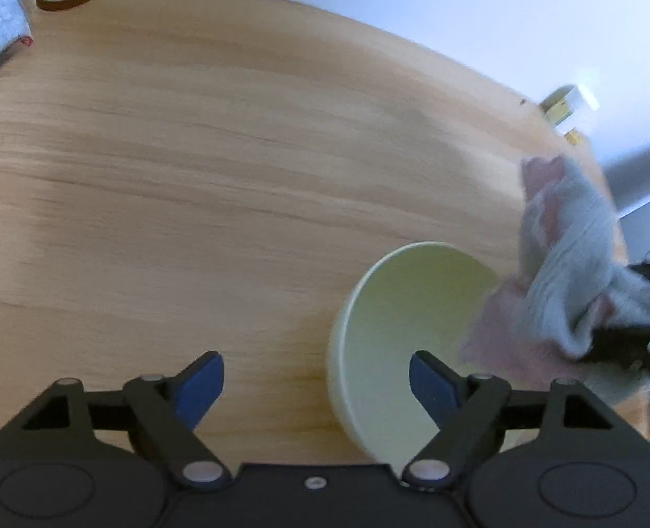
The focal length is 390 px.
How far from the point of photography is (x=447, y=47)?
1.181 ft

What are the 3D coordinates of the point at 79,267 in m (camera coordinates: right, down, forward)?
(-0.129, 0.002, 0.176)

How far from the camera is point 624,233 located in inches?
20.44

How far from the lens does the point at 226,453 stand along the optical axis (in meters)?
0.175

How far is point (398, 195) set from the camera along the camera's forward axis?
0.270 metres

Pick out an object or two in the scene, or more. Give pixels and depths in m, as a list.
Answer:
- small jar (569, 108): 0.379 m
- wooden table (162, 194): 0.206 m

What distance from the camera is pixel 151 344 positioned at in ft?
0.587

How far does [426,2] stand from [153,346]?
374 mm

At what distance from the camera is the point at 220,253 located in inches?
8.22

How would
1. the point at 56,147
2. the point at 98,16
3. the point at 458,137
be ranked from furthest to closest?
the point at 458,137 > the point at 98,16 > the point at 56,147

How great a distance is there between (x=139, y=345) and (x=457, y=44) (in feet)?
1.331

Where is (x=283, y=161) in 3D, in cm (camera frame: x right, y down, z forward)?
(-2.7, -6.6, 24.4)

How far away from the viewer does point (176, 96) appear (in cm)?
23.0

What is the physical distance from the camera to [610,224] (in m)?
0.114

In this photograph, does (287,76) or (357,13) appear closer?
(287,76)

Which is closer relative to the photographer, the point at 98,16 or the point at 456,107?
the point at 98,16

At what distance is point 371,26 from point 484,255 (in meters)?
0.251

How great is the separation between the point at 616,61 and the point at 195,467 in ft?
1.776
